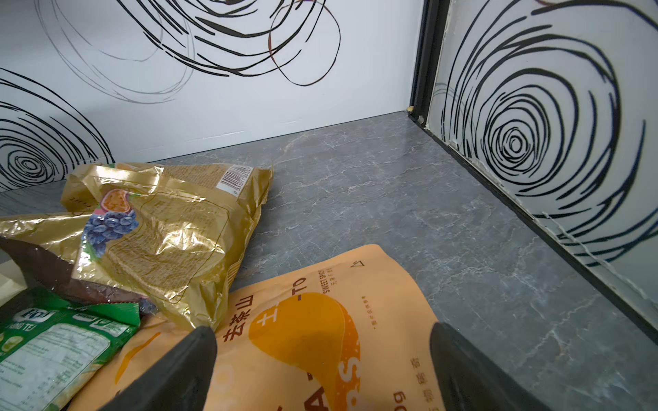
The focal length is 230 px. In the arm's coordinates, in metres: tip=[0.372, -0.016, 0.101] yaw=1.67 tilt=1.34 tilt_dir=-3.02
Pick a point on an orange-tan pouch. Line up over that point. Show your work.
Orange-tan pouch: at (320, 320)
Going straight down, the gripper lands at: (329, 375)
Error right in the image ~ -0.004 m
Error up in the image ~ 0.029 m
Image right, in the arm's axes = (cos(yaw), sin(yaw)) = (cos(1.67), sin(1.67)) = (-0.099, 0.995)
Image up, in the arm's axes = (-sin(yaw), cos(yaw)) = (-0.995, -0.099)
Move = error right * image right + error up * image up = -0.004 * (-0.099, 0.995) + 0.029 * (-0.995, -0.099) = (-0.028, -0.007) m
Goal = tip + move = (0.372, -0.016) + (-0.028, -0.007) = (0.344, -0.023) m
Length of the move = sqrt((-0.028)**2 + (-0.007)**2) = 0.029 m
Already lined up (within 0.02 m)? 0.029 >= 0.02, so no
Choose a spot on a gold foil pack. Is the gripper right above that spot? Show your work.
Gold foil pack: at (160, 231)
Going straight down, the gripper lands at: (329, 375)
Error right in the image ~ -0.148 m
Error up in the image ~ 0.105 m
Image right, in the arm's axes = (cos(yaw), sin(yaw)) = (cos(1.67), sin(1.67)) = (-0.099, 0.995)
Image up, in the arm's axes = (-sin(yaw), cos(yaw)) = (-0.995, -0.099)
Move = error right * image right + error up * image up = -0.148 * (-0.099, 0.995) + 0.105 * (-0.995, -0.099) = (-0.090, -0.158) m
Goal = tip + move = (0.372, -0.016) + (-0.090, -0.158) = (0.282, -0.174) m
Length of the move = sqrt((-0.090)**2 + (-0.158)**2) = 0.182 m
Lined up (within 0.02 m)? 0.182 >= 0.02, so no
